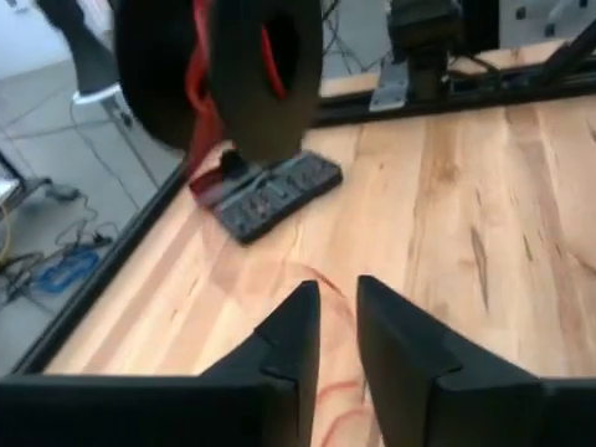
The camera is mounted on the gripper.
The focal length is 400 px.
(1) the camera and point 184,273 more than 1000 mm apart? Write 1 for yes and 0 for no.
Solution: 0
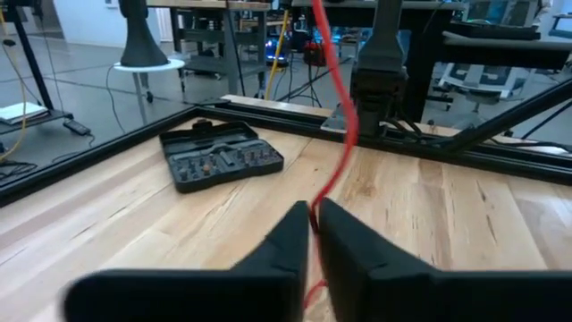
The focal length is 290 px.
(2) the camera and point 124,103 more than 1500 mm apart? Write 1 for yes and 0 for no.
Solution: 1
